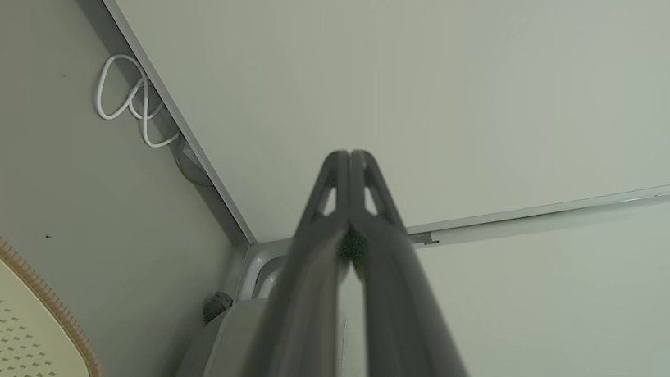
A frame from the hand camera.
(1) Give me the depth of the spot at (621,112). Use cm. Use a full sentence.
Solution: Looking through the camera, the spot at (621,112) is about 68.8 cm away.
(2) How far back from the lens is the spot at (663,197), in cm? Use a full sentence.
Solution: Looking through the camera, the spot at (663,197) is about 80.1 cm away.
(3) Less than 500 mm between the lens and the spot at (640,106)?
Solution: no
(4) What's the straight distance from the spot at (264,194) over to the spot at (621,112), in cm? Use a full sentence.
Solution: Measured point to point, the spot at (264,194) and the spot at (621,112) are 73.0 cm apart.
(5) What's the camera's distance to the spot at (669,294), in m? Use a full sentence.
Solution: The spot at (669,294) is at a depth of 0.969 m.
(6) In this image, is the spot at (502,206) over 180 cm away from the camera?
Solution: no
